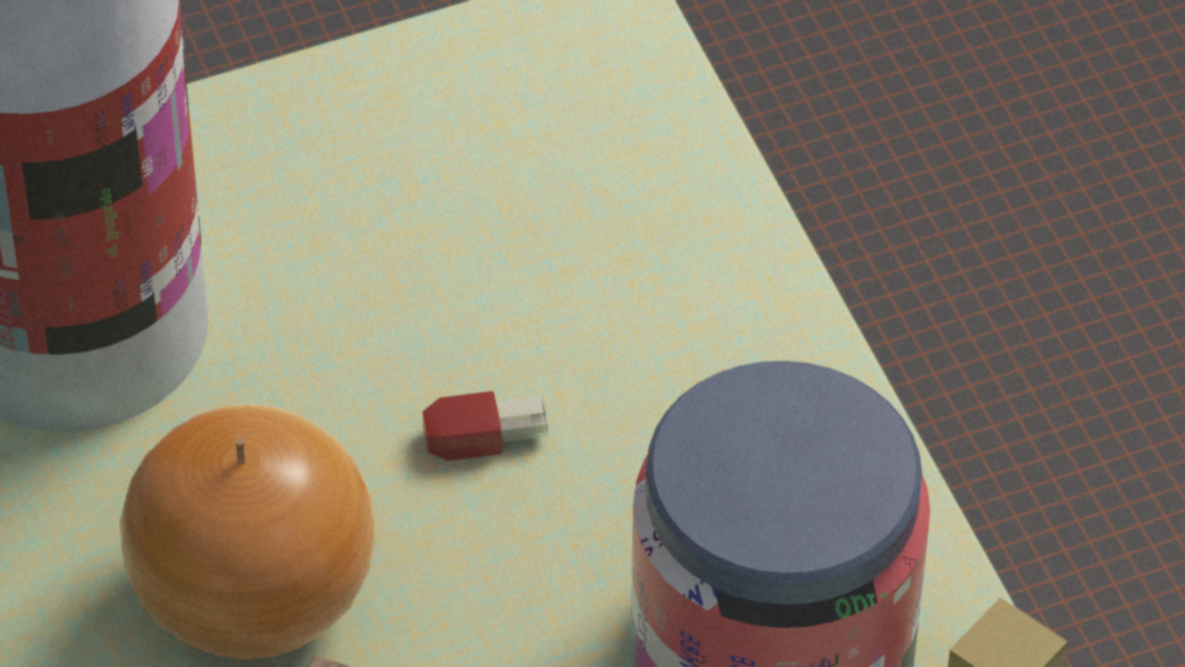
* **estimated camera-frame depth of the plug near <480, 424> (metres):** 1.47
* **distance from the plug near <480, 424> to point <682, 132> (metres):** 0.15
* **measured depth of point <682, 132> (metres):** 1.56
